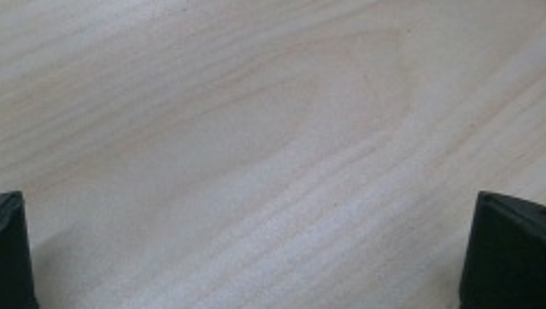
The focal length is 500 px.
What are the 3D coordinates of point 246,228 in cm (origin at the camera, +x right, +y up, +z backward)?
(-0.6, -1.6, -10.9)

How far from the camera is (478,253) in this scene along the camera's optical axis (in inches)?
3.60

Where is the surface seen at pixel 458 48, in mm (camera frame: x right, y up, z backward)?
(49, 28, -144)

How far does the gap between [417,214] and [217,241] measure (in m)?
0.046

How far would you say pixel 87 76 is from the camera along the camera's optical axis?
12.5 cm

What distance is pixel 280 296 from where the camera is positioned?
0.334ft

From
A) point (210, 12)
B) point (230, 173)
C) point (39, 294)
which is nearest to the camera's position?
point (39, 294)

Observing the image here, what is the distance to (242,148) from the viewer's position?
0.120 meters

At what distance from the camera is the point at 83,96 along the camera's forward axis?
0.122 metres

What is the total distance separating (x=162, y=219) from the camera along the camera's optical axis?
0.352 ft

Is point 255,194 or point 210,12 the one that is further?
point 210,12

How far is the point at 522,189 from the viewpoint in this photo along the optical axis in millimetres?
124

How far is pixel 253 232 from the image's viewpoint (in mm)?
109

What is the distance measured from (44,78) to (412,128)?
0.095 metres

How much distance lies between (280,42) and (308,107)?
0.022 meters

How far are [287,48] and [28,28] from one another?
0.236 feet

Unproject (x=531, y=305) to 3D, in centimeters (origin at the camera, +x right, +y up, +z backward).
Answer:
(3.9, -2.3, -8.0)

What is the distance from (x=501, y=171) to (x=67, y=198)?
10.2 centimetres

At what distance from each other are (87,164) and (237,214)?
0.038 metres

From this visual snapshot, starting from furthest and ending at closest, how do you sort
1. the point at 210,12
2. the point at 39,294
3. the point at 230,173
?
the point at 210,12 → the point at 230,173 → the point at 39,294

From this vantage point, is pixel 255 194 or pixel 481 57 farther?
pixel 481 57

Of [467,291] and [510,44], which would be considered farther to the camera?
[510,44]

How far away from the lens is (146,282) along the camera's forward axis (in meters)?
0.099
